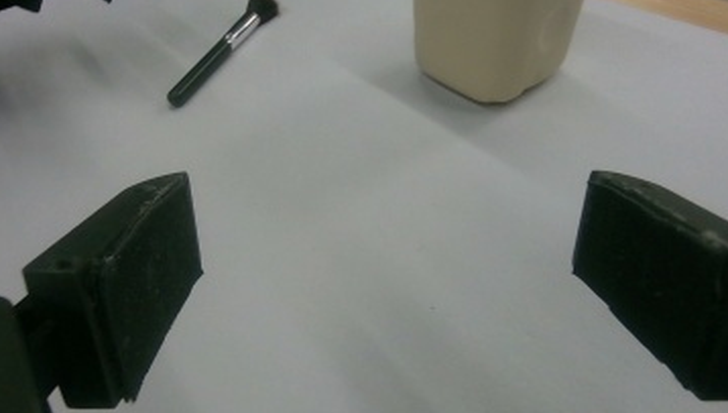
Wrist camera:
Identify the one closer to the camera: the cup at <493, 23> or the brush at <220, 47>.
cup
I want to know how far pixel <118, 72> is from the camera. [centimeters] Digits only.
35.3
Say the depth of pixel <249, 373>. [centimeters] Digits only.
17.9
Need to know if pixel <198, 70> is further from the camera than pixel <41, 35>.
No.
